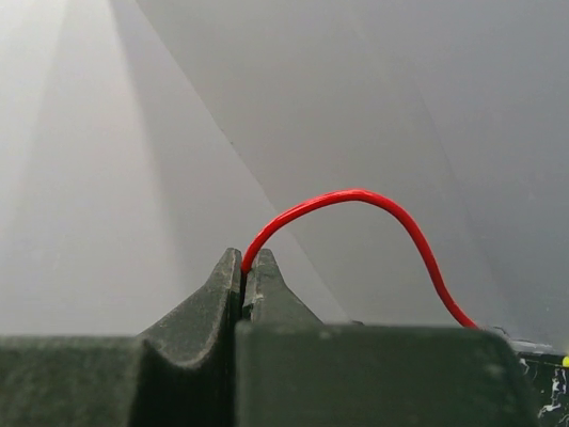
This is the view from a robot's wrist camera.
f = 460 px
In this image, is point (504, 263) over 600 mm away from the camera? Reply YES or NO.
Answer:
YES
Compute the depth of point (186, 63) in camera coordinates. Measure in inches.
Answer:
I'd estimate 34.7 in.
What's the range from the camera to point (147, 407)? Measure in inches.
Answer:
Approximately 1.5 in.
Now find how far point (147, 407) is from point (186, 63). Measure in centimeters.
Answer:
Roughly 91.3 cm.
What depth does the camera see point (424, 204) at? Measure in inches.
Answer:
That's 29.5 in.
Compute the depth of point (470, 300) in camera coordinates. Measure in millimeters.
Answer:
That's 824 mm.
